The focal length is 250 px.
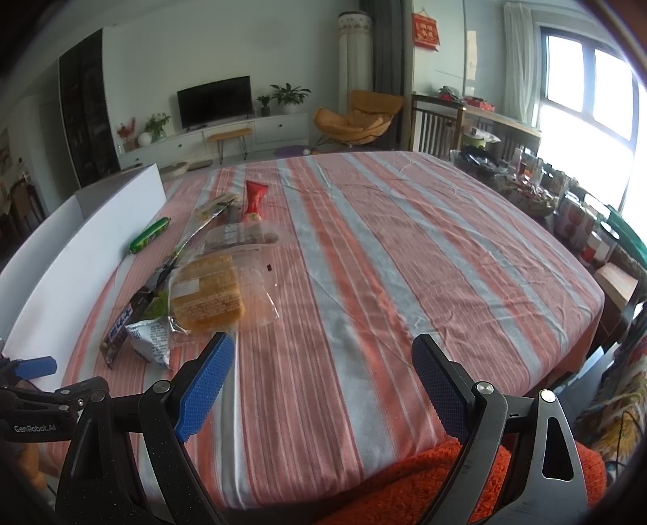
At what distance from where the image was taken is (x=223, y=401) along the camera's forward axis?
0.588 feet

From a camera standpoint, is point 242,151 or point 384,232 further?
point 242,151

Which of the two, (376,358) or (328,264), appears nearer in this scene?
(376,358)

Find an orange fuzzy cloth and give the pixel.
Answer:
(425, 485)

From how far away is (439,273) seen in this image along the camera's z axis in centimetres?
29.4

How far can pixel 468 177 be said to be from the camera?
0.585 metres

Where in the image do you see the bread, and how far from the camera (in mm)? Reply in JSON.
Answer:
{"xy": [208, 293], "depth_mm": 211}

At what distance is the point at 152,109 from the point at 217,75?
909 mm

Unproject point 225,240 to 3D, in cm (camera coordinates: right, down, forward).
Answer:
(-11.9, -3.3, 29.7)

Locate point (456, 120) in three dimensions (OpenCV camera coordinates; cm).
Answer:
(111.0, -119.4, 155.1)

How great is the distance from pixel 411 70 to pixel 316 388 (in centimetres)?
279.3

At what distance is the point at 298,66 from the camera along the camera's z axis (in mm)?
2246

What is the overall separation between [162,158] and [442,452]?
3308 millimetres

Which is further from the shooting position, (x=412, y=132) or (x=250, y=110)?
(x=250, y=110)

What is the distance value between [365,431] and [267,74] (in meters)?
3.230

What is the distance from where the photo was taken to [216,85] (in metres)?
2.137

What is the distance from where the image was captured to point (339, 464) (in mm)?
140

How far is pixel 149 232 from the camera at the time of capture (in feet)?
1.185

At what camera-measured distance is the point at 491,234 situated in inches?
14.35
